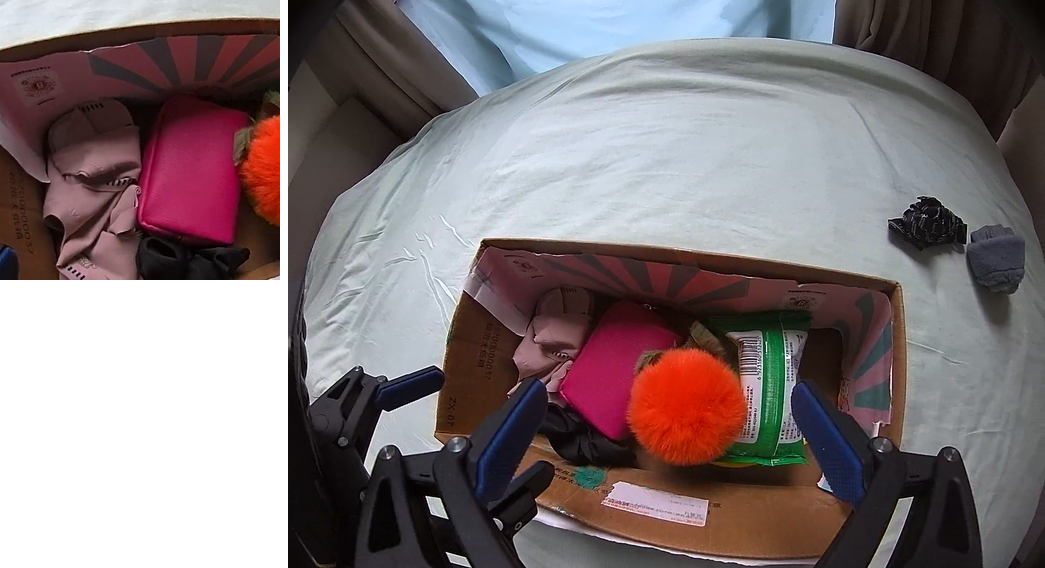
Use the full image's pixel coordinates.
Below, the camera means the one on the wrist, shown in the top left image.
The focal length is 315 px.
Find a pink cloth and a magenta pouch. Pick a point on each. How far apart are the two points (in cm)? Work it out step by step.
Pink cloth: pixel (89, 194), depth ≈ 20.1 cm
Magenta pouch: pixel (192, 167), depth ≈ 19.8 cm
Offset across the image ≈ 6.8 cm
Depth offset = 20.1 - 19.8 = 0.3 cm
Straight-line distance = sqrt(offset across the image^2 + depth offset^2) = sqrt(6.8^2 + 0.3^2) = 6.8 cm
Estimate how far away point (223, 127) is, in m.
0.21
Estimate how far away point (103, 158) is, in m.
0.20
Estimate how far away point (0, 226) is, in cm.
14.6
